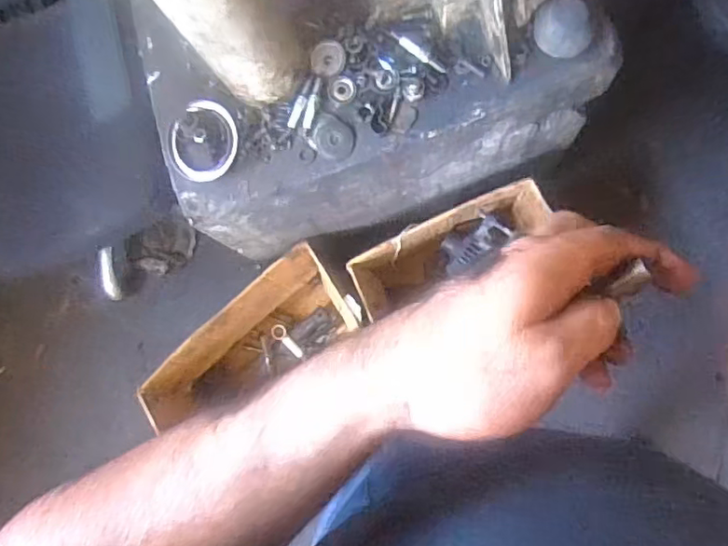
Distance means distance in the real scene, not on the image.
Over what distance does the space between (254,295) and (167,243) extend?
0.406m

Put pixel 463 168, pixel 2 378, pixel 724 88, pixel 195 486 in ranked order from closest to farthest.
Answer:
pixel 195 486
pixel 463 168
pixel 724 88
pixel 2 378

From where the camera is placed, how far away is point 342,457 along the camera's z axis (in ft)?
0.743

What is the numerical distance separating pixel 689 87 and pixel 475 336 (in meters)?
1.300

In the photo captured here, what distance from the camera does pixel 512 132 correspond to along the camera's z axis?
882 mm

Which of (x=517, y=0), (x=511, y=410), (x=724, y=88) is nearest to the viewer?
(x=511, y=410)

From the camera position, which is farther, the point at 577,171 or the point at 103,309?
the point at 103,309

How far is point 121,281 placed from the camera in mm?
1448

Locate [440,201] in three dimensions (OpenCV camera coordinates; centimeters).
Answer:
(14.6, -13.7, 114.4)

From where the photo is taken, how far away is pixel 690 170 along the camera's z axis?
1.279 meters

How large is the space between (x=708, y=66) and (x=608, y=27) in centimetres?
67.9

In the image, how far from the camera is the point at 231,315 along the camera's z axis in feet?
3.829

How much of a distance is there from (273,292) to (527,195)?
1.649 ft

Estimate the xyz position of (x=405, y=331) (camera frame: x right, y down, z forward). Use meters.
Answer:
(0.015, 0.022, 0.224)

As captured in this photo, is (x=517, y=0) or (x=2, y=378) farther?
(x=2, y=378)

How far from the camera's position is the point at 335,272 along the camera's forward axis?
1.143 m

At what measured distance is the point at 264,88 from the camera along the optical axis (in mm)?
725

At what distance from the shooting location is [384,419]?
0.719ft

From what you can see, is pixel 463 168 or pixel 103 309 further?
pixel 103 309

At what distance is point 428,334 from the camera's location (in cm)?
22.0

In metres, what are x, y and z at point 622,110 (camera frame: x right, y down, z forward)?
(0.553, -0.348, 1.279)

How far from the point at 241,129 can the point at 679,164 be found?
0.978m

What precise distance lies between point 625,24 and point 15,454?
1785 millimetres
